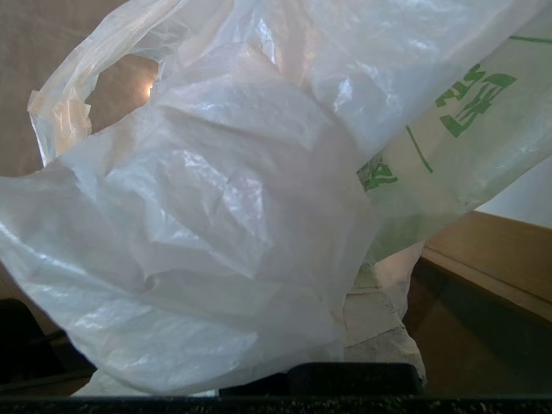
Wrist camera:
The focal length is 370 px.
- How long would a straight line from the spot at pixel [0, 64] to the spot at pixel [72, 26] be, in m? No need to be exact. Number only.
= 0.13
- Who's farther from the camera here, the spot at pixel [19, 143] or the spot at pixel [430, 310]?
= spot at pixel [430, 310]
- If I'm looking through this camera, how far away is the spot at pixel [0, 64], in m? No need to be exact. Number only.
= 0.60
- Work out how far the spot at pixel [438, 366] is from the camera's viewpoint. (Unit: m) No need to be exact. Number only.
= 0.83
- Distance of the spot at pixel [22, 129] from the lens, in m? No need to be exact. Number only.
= 0.62
